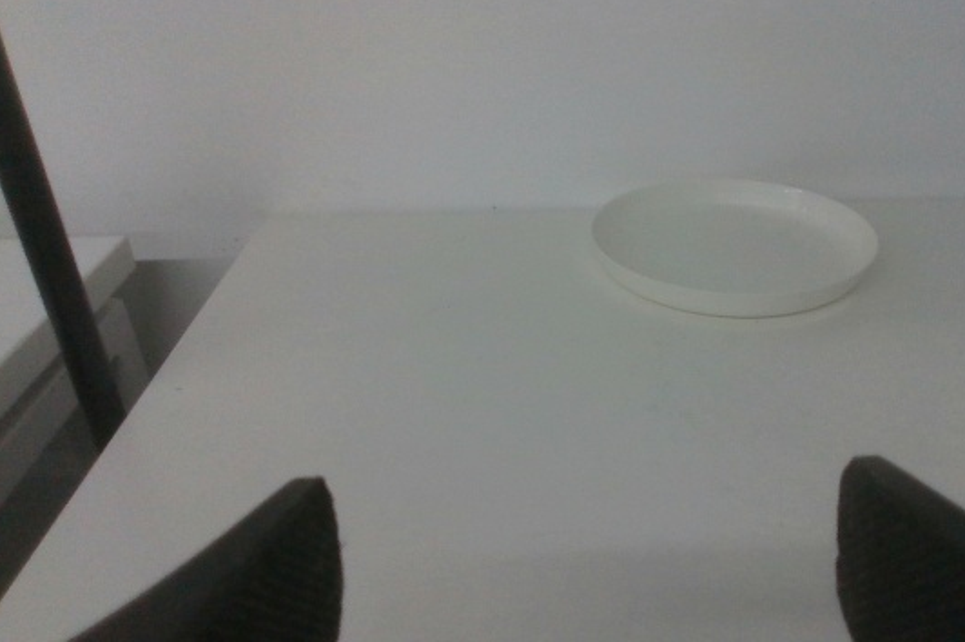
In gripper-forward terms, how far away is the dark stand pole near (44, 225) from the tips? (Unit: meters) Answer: 0.291 m
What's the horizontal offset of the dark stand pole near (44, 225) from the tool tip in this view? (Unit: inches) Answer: left: 10.1 in
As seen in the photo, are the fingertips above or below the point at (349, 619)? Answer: above
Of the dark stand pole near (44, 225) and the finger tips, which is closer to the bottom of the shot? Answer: the finger tips
